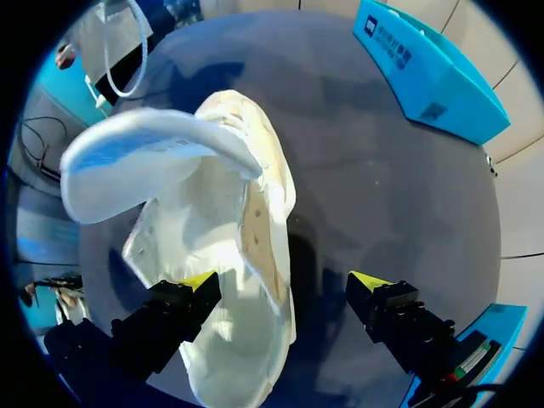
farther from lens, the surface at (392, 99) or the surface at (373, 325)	The surface at (392, 99)
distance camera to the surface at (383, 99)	22.6 cm
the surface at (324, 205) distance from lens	19.1 cm
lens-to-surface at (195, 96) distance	22.7 cm
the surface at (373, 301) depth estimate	7.2 cm
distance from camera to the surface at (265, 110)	21.6 cm
